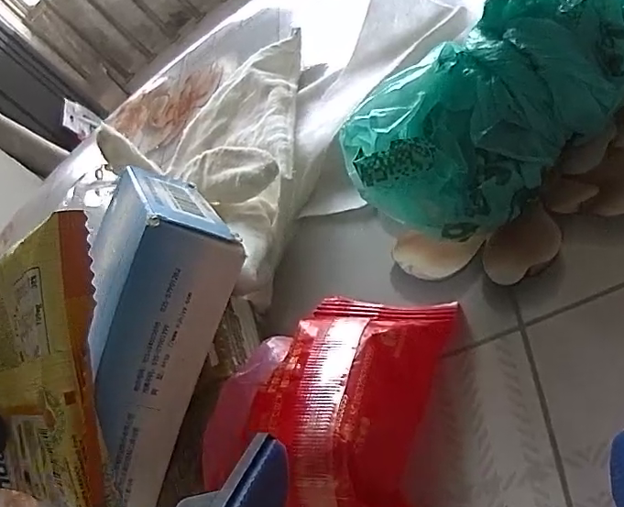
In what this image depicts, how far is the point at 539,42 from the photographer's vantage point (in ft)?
0.446

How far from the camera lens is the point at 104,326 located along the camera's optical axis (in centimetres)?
15.3

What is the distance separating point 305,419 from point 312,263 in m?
0.086

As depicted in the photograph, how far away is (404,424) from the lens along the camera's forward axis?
0.457ft

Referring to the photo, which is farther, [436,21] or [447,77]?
[436,21]

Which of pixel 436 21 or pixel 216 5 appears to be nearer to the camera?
pixel 436 21

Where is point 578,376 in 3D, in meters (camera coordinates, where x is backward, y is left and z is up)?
(-0.127, -0.066, -0.031)

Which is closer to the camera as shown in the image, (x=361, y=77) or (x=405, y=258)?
(x=405, y=258)

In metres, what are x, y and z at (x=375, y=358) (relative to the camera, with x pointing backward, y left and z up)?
(-0.143, -0.016, -0.027)

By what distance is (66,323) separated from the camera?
14.1cm

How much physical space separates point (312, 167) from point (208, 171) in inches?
1.72

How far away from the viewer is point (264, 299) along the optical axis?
0.208 m

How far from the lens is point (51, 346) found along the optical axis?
5.73 inches

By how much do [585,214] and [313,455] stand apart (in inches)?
4.00

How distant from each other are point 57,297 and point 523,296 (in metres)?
0.130

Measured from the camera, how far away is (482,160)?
0.484 ft

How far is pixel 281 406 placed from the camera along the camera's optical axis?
0.464 ft
